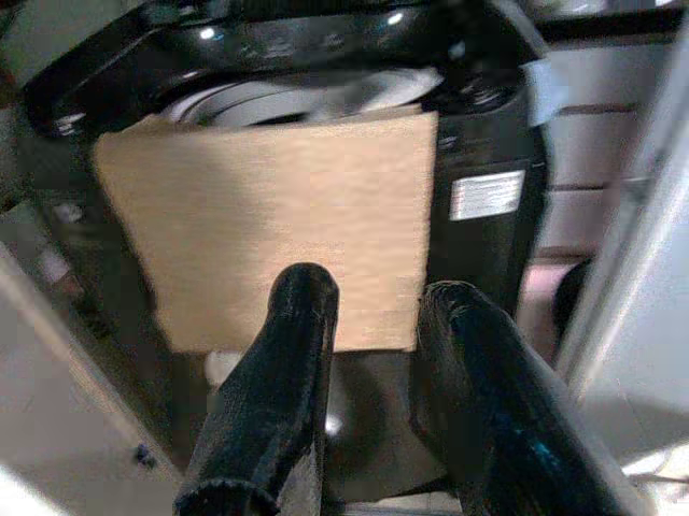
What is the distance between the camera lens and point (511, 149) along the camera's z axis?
403 mm

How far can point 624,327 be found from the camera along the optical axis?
43.5 cm

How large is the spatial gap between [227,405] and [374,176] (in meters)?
0.368

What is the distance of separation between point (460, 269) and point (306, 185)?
0.615 ft

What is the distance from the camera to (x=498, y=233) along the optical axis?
0.449 meters

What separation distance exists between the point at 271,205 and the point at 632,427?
0.442 m

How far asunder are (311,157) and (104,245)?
0.848 feet

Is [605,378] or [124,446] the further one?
[124,446]

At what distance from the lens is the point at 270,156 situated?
0.414 meters

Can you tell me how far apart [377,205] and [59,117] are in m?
0.327

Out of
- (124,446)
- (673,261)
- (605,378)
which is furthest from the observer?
(124,446)

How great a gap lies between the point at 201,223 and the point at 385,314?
22.7 cm

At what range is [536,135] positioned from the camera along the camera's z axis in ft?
1.307

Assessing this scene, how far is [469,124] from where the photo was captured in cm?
39.2

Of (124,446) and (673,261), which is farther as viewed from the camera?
(124,446)

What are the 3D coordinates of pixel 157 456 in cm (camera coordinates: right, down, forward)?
(-30.7, 33.3, 71.2)

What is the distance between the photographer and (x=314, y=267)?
0.095 meters

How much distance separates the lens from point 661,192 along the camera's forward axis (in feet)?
1.139

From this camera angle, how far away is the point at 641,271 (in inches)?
15.37

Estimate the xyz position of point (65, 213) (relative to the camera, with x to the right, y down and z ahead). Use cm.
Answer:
(-29.7, -4.3, 46.1)

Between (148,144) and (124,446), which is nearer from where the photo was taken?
(148,144)

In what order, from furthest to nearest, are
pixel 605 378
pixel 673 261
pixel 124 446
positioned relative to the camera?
1. pixel 124 446
2. pixel 605 378
3. pixel 673 261

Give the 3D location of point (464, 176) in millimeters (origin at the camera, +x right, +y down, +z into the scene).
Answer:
(114, -73, 413)
